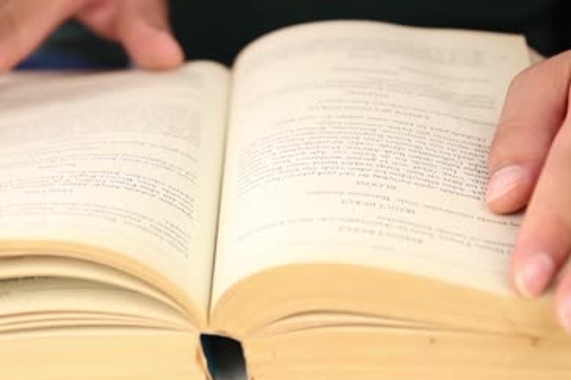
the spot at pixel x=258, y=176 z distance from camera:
502 mm
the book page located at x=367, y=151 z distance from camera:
498 mm
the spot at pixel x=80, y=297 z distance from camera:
467 mm
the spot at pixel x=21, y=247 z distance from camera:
461 mm
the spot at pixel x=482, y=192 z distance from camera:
482 mm
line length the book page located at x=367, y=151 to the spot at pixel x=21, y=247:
135 mm
